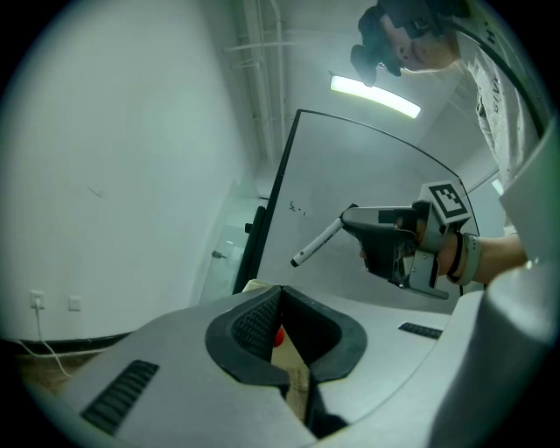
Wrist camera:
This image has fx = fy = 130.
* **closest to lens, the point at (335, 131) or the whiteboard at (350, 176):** The whiteboard at (350, 176).
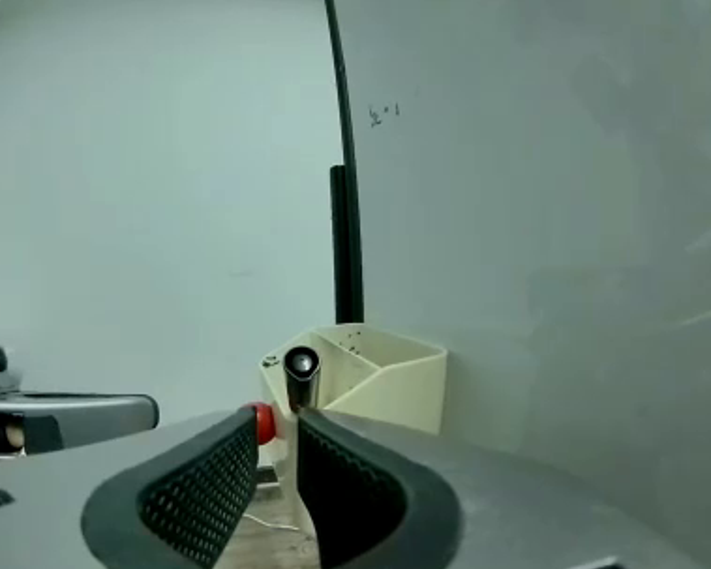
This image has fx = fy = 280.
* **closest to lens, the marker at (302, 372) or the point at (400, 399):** The marker at (302, 372).
